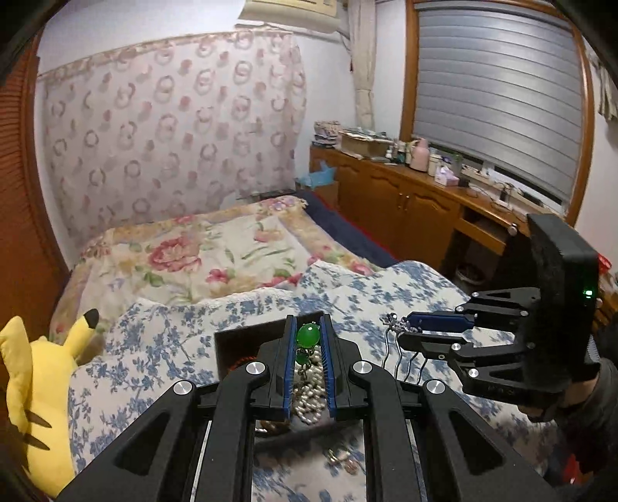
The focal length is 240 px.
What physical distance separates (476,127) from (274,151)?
166.9 cm

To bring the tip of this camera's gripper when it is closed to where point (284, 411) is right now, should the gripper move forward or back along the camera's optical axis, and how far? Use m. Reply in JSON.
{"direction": "back", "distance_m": 0.067}

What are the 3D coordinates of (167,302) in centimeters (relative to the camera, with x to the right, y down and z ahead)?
(-47.1, 13.0, 68.4)

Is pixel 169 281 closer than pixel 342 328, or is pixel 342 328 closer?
pixel 342 328

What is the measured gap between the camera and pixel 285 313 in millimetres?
338

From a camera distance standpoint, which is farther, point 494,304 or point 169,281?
point 169,281

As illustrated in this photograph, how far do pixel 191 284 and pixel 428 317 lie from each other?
78.2cm

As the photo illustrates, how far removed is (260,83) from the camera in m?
1.51

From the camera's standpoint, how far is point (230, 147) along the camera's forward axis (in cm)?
172.0

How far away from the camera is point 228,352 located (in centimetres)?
24.7

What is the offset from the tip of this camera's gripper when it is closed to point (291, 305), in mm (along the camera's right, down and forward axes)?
(-25, 29, 222)

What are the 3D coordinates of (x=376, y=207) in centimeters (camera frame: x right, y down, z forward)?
(48.5, -39.8, 164.1)

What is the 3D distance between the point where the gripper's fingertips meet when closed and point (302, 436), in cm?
12.3

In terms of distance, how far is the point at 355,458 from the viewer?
0.18 m

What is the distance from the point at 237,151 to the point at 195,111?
518mm

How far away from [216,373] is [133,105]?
194.8 centimetres

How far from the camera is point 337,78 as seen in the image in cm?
177.5

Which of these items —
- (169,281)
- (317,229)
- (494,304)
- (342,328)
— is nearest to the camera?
(494,304)

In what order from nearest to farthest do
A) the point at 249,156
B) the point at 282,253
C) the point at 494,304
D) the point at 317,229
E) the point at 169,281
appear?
the point at 494,304, the point at 169,281, the point at 282,253, the point at 317,229, the point at 249,156

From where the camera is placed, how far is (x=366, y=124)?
71.18 inches

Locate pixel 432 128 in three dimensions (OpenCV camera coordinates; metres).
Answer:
(0.967, -1.061, 1.464)

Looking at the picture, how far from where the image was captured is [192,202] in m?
1.80

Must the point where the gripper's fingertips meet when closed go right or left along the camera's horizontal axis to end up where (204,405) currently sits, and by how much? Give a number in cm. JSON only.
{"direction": "left", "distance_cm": 3.4}

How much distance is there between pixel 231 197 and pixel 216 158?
387 mm

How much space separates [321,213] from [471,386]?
123.2 centimetres

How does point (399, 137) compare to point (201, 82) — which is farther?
point (399, 137)

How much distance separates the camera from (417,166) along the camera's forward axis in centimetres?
146.6
